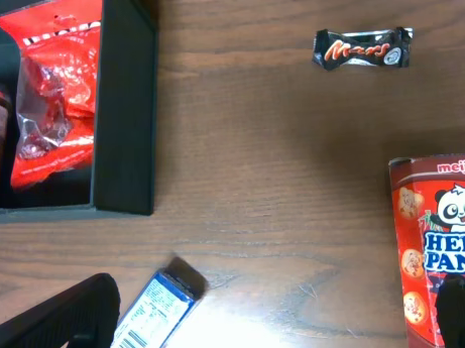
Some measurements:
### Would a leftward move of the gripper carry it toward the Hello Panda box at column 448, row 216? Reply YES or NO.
NO.

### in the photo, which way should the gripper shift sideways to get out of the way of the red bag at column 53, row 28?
Right.

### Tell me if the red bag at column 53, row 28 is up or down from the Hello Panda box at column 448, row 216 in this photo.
Up.

